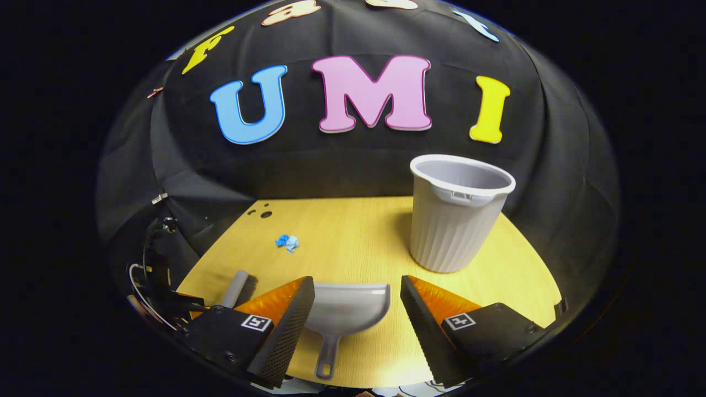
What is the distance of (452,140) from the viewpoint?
0.48m

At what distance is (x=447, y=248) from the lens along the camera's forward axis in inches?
11.27

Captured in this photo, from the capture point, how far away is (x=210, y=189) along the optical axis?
1.929 ft

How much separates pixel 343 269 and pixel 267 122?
540 mm

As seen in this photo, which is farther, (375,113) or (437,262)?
(375,113)

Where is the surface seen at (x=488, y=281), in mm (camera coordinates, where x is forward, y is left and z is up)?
(272, -304, -201)

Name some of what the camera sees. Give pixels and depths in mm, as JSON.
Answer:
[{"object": "ribbed pale garbage bin", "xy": [453, 215], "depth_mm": 245}, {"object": "dustpan", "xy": [343, 317], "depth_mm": 259}]

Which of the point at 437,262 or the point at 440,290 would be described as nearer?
the point at 440,290

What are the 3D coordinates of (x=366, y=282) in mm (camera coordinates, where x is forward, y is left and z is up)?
(338, -26, -190)

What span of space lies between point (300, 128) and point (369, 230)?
1.371 ft

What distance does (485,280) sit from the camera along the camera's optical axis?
27.8cm

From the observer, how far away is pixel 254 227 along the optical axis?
546 mm

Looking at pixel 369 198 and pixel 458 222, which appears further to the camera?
pixel 369 198

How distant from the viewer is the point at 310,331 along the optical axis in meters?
0.23

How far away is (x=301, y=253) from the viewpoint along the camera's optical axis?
43.3cm

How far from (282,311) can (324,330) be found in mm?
235

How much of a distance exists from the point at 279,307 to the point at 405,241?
401 millimetres

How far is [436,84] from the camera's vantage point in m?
0.37
